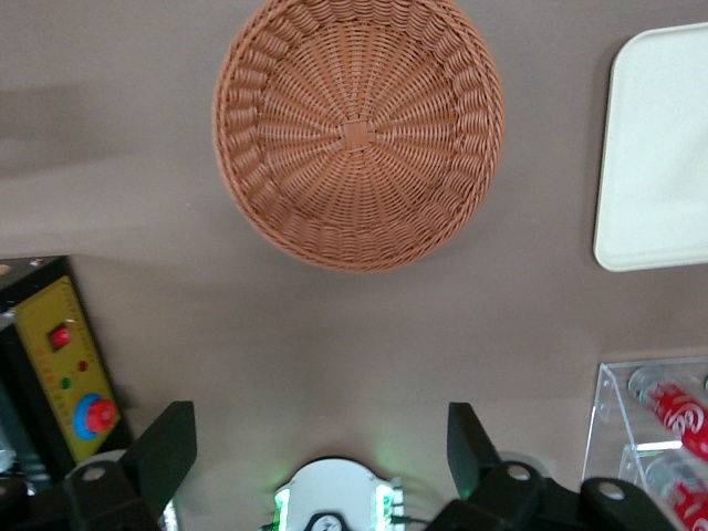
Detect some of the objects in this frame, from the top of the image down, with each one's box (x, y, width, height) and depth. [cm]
1. round brown wicker basket: [214, 0, 289, 271]; 46.7 cm
2. white rectangular tray: [594, 23, 114, 248]; 51.1 cm
3. black yellow control box: [0, 257, 132, 233]; 50.1 cm
4. clear acrylic container: [583, 357, 125, 160]; 64.4 cm
5. red soda bottle: [628, 366, 80, 95]; 52.1 cm
6. red soda bottle: [646, 452, 62, 79]; 58.3 cm

